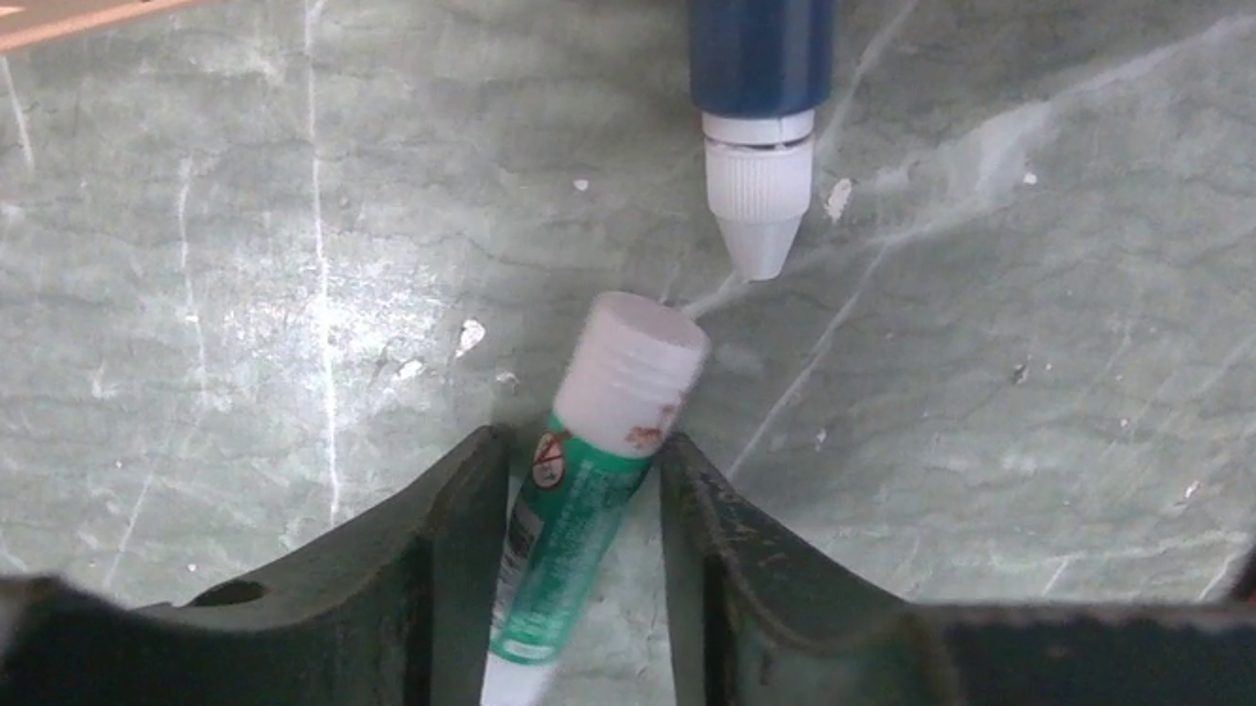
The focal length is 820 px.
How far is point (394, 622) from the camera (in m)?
0.067
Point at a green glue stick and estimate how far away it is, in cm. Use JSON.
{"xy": [643, 349], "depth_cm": 13.1}
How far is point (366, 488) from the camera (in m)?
0.155
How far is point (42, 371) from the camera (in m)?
0.145
